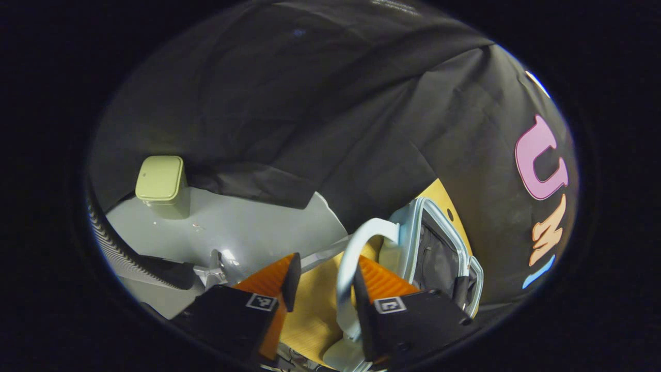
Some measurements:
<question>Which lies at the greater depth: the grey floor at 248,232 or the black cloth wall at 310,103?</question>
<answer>The grey floor.</answer>
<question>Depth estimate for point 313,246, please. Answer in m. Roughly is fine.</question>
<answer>0.84 m.</answer>
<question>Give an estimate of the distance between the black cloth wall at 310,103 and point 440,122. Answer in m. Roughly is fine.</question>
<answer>0.49 m.</answer>
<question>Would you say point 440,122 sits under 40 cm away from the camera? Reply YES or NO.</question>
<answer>NO.</answer>
